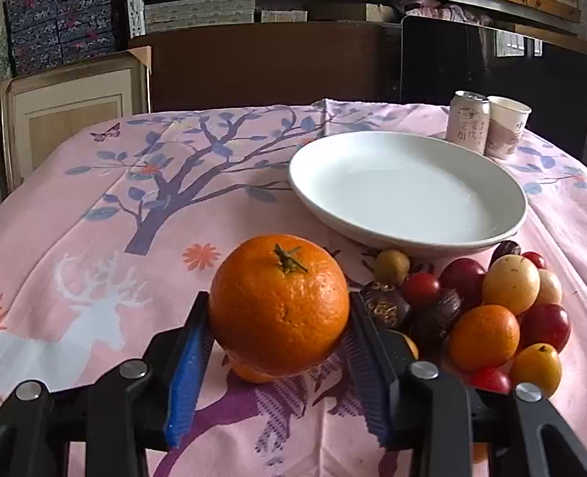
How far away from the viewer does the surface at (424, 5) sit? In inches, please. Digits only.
42.6
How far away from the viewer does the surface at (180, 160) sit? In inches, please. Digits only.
17.7
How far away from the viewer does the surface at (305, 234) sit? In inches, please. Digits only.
12.7
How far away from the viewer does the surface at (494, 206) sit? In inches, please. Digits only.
13.6
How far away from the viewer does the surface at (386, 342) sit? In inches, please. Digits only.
3.5
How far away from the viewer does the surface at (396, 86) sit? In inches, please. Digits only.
45.5
